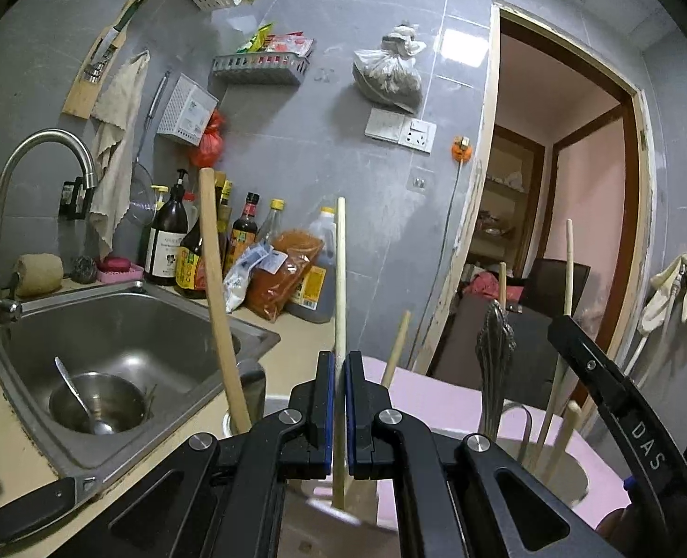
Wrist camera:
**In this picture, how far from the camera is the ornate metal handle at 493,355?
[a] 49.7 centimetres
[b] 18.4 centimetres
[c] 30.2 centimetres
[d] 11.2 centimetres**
d

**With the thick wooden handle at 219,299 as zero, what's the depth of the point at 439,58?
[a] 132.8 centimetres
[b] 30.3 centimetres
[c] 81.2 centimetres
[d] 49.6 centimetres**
d

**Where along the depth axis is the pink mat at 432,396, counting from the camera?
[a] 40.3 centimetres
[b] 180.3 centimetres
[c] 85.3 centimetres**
a

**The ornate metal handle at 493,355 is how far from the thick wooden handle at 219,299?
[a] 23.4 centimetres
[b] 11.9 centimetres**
b

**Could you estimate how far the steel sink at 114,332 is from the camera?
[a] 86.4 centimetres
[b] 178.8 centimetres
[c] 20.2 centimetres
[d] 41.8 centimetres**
d

